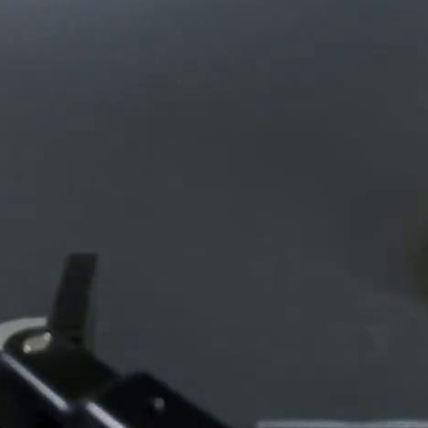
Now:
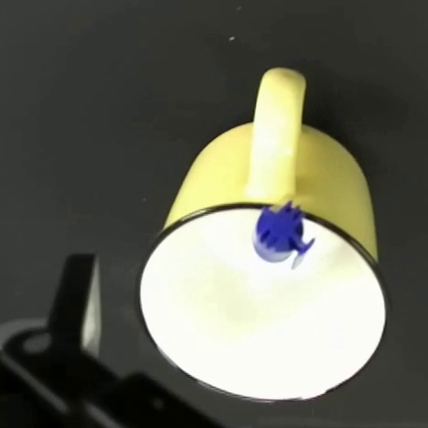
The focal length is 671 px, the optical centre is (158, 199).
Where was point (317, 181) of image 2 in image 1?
out of view
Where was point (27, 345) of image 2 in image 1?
on the gripper
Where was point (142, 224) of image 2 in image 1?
[401, 269]
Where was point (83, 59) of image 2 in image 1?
[390, 165]
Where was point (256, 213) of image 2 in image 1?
out of view
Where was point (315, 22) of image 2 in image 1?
out of view
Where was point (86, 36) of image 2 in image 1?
[396, 152]
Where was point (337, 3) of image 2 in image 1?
out of view
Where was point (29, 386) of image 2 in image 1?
on the gripper
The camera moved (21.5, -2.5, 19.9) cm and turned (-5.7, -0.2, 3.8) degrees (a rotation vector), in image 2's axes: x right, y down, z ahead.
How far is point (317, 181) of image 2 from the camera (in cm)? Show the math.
Match in image 1: out of view, so can't triangulate
Depth ≈ 26.4 cm
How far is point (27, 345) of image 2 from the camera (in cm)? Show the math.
Match in image 1: it moves with the camera, so can't triangulate
Depth ≈ 11.4 cm
